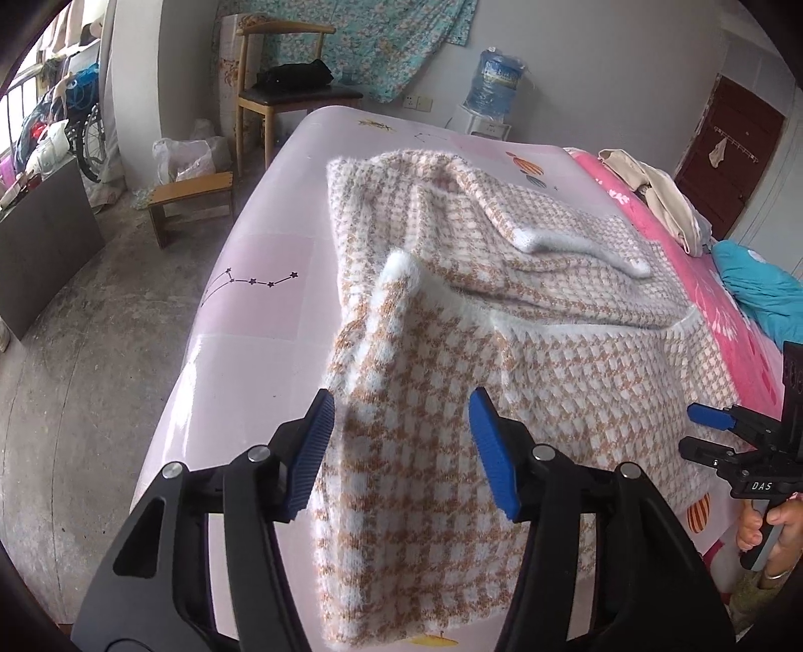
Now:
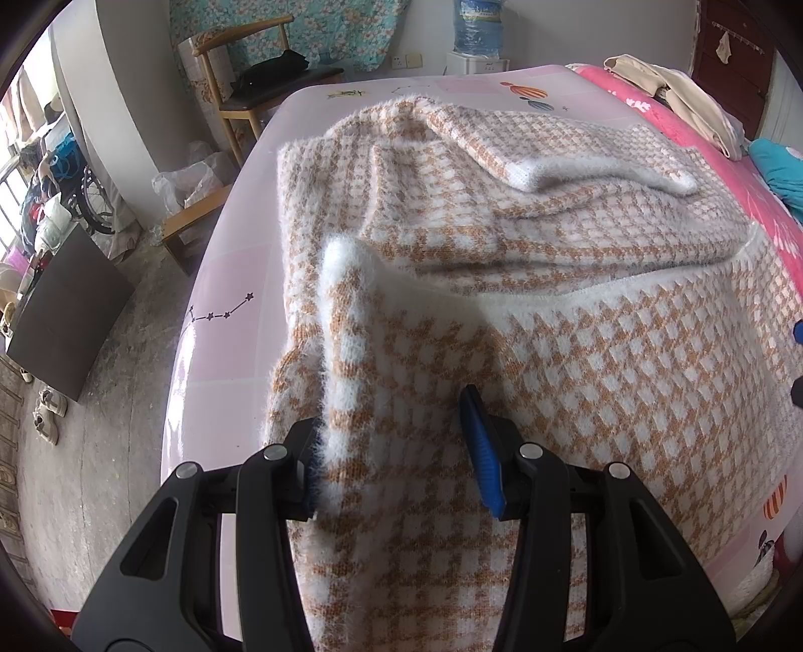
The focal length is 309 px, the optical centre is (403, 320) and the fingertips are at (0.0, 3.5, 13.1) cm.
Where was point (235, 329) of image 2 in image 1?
[277, 298]
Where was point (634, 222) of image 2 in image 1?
[596, 289]
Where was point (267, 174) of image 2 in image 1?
[309, 177]
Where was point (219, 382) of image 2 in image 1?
[257, 339]
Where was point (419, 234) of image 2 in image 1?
[453, 263]
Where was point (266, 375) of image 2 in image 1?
[315, 339]
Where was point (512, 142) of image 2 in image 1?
[518, 212]
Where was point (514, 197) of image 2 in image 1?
[515, 253]
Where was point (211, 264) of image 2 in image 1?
[250, 237]
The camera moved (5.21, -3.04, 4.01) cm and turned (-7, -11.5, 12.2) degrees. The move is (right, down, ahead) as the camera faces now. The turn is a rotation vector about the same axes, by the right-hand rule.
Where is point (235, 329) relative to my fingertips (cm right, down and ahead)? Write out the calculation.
Same point in image 1: (277, 298)
Lens distortion: too large to triangulate
Depth ≈ 16.4 cm
Right of the camera ≈ -10.0 cm
Down from the camera ≈ 0.6 cm
Offset = (right, down, depth) − fingertips = (-10.0, 0.6, 16.4) − (0.0, 3.5, 13.1) = (-10.0, -2.9, 3.3) cm
Would the fingertips close on that exact spot? no
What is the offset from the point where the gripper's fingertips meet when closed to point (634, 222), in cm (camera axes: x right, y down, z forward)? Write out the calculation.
Same point in image 1: (596, 289)
Lens distortion: too large to triangulate
Depth ≈ 14.0 cm
Right of the camera ≈ 13.9 cm
Down from the camera ≈ -5.9 cm
Offset = (right, down, depth) − fingertips = (13.9, -5.9, 14.0) − (0.0, 3.5, 13.1) = (13.9, -9.4, 0.9) cm
Would the fingertips close on that exact spot? no
